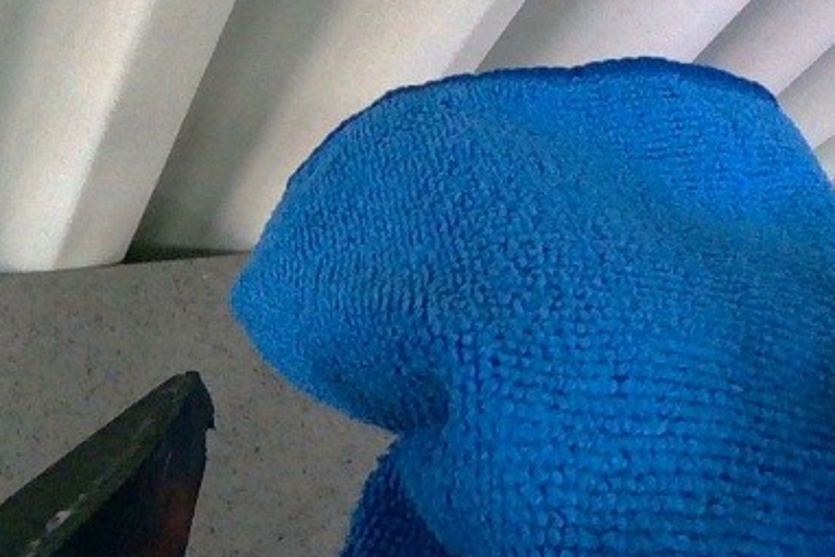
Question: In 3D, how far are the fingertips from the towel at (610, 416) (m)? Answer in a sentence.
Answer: The towel at (610, 416) lies roughly 0.009 meters from the fingertips.

